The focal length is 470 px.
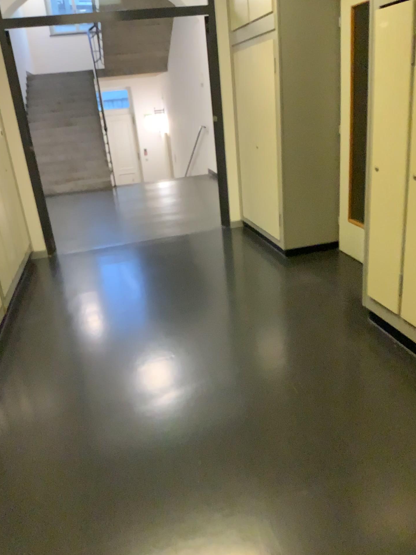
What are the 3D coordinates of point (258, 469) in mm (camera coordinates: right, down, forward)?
(206, 786, 1929)

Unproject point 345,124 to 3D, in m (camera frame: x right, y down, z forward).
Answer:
(1.12, -1.25, 3.79)

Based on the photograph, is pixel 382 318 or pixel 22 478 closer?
pixel 22 478

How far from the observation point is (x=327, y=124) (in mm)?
3887

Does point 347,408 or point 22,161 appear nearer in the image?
point 347,408

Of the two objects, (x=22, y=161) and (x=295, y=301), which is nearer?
(x=295, y=301)

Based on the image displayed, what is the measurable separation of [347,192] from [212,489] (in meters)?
2.85

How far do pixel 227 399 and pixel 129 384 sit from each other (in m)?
0.57

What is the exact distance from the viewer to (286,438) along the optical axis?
208cm

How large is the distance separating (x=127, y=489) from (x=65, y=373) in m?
1.05

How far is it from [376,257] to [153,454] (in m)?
1.63

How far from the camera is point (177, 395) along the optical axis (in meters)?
2.46

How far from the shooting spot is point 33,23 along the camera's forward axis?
167 inches

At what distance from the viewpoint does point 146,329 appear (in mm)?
3192

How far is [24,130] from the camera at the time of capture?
473 centimetres

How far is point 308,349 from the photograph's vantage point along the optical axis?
276 cm

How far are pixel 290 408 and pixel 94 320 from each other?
1691mm

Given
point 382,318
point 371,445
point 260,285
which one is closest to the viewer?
point 371,445

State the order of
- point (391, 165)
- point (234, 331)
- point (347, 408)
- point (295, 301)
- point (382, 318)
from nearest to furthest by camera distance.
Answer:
point (347, 408), point (391, 165), point (382, 318), point (234, 331), point (295, 301)

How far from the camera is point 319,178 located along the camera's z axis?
13.2 ft

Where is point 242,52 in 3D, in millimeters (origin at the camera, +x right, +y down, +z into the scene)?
(316, -2038, 4211)

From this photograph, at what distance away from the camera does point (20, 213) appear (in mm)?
4383

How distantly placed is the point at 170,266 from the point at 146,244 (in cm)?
80
